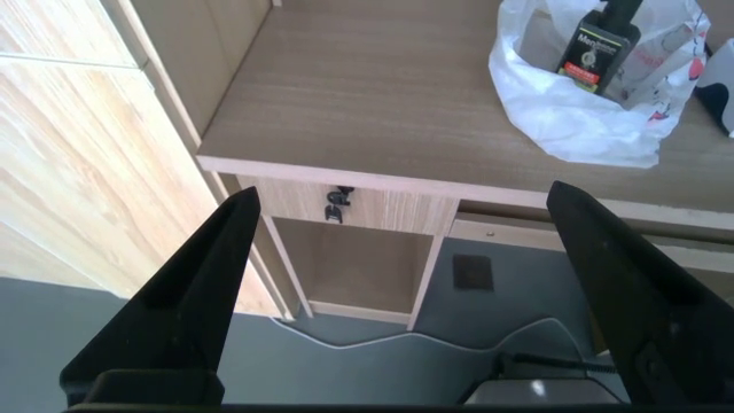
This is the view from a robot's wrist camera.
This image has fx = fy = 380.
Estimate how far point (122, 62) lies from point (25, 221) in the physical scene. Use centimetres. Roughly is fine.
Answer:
They're about 54 cm apart.
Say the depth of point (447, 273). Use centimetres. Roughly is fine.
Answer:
I'd estimate 114 cm.
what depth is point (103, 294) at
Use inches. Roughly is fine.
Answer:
44 in or so.
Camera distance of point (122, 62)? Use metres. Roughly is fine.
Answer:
It's about 0.34 m away.
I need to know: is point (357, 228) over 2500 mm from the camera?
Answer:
No
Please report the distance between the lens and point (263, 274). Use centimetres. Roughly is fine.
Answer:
The camera is 76 cm from point (263, 274).
